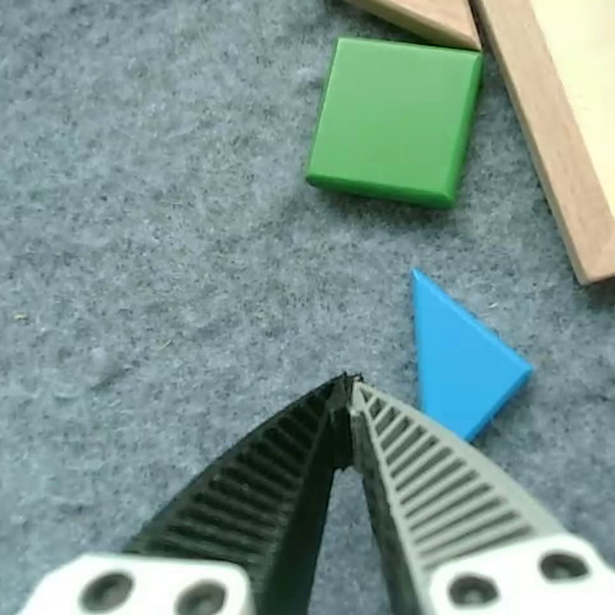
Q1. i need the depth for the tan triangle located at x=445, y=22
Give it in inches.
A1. 5.2

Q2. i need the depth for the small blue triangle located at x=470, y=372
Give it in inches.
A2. 4.9

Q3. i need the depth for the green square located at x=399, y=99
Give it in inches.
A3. 5.2

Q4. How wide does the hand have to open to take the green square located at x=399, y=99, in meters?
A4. 0.035

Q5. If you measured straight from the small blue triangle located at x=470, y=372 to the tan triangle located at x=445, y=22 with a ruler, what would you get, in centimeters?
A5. 7.9

